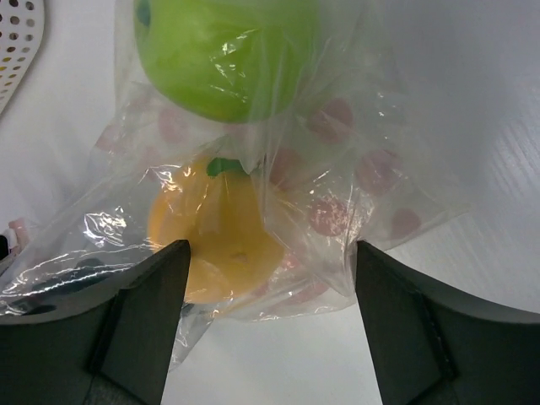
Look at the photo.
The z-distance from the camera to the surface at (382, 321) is 11.0 cm.
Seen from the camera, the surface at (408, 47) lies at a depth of 15.5 cm.
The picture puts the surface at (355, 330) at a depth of 21.6 cm.
